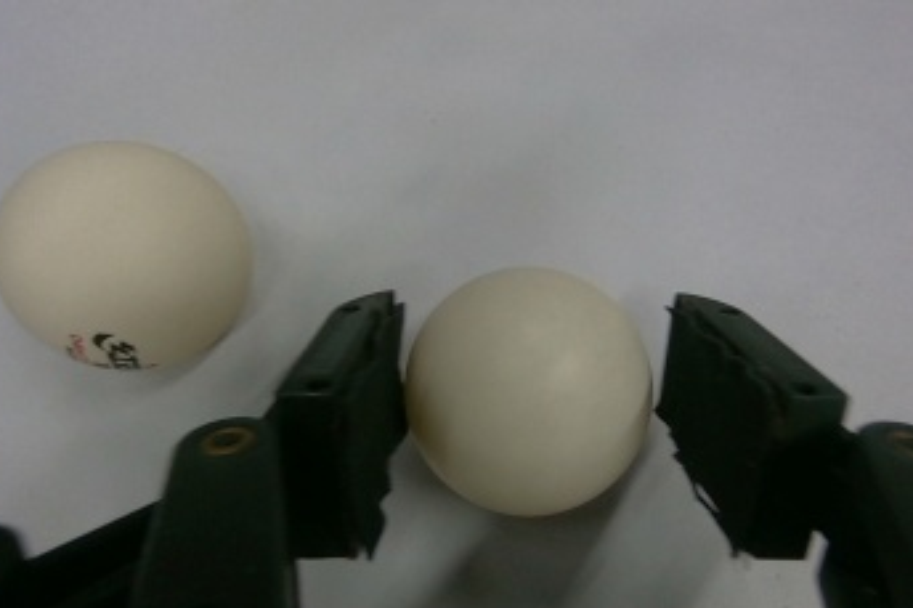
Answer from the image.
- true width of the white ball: 3.6 centimetres
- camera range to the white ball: 7.6 centimetres
